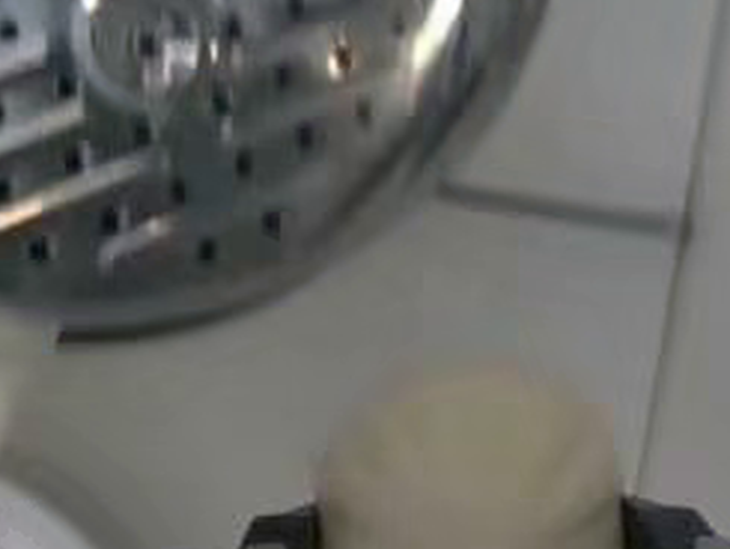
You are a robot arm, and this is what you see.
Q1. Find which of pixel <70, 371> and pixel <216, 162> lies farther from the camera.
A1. pixel <70, 371>

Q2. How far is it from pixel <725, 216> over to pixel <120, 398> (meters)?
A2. 0.338 metres

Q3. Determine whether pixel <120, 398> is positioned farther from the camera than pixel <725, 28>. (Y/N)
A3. N

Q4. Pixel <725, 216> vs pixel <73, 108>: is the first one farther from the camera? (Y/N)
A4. Y

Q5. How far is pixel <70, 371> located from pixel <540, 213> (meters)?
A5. 0.251 metres

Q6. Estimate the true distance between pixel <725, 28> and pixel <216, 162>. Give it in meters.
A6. 0.358 metres

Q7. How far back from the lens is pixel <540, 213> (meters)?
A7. 0.525 metres

